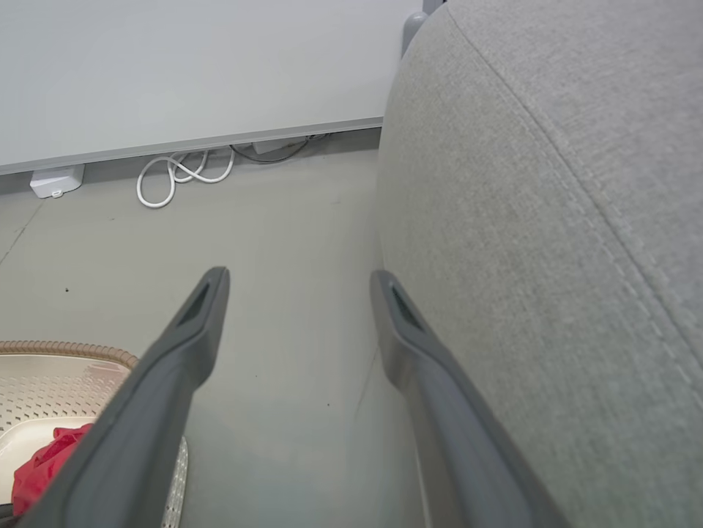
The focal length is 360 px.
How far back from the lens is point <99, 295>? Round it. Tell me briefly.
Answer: Close to 0.50 meters.
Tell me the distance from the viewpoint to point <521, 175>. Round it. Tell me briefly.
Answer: Estimated at 0.16 meters.
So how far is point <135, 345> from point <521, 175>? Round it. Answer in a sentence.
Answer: It's about 0.49 meters.
